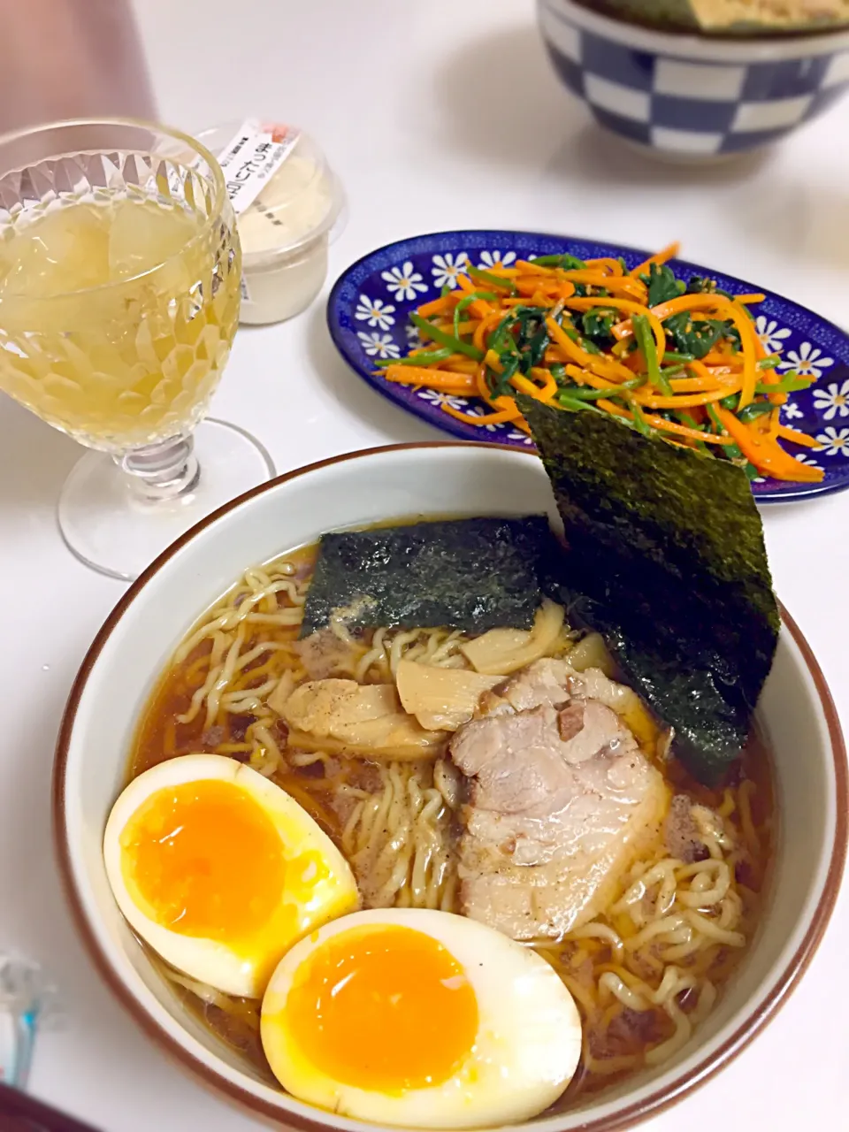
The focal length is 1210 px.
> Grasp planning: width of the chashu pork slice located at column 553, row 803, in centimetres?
Close to 6.5cm.
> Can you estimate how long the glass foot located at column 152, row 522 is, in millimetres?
63mm end to end.
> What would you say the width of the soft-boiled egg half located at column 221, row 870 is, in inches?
About 1.8in.
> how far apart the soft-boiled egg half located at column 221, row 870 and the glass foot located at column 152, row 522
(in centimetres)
Roughly 11.8cm in a straight line.
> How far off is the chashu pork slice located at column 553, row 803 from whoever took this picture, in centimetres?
Close to 28.6cm.
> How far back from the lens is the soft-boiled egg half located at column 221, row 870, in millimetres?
Roughly 268mm from the viewpoint.
